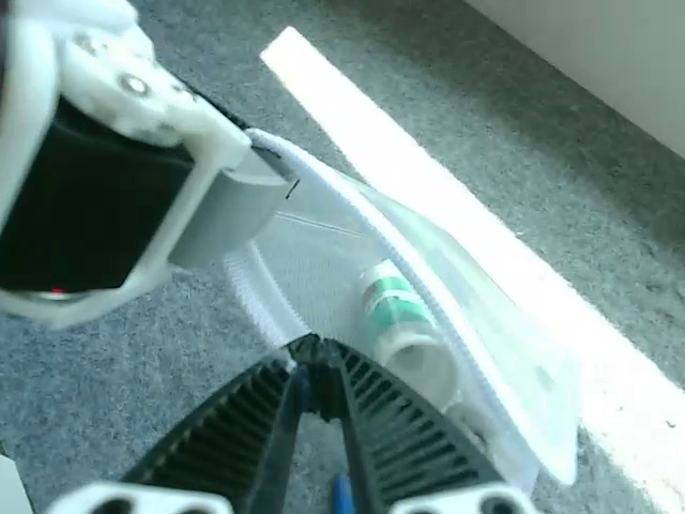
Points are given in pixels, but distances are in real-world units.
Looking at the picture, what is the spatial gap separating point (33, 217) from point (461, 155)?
343mm

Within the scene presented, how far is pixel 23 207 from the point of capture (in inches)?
2.74

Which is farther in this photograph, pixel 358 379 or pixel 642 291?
pixel 642 291

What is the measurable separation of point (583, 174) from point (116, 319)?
13.81 inches

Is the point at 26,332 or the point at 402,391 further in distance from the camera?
the point at 26,332

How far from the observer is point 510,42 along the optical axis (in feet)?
1.561

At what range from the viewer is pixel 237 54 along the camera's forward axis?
42.0cm

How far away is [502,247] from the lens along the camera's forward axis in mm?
333

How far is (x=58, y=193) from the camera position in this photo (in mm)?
72

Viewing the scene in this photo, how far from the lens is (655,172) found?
39.4 centimetres

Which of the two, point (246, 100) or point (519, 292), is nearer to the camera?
point (519, 292)

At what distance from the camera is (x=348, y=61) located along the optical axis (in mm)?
433

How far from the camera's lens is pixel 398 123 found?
0.393 metres

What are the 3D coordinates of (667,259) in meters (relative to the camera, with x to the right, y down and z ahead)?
(0.223, 0.001, 0.345)

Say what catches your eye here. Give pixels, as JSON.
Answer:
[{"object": "pouch", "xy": [487, 327]}]

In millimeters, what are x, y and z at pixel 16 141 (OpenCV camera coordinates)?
(-44, -15, 63)

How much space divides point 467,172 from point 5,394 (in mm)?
323

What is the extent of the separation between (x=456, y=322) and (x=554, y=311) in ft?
0.708
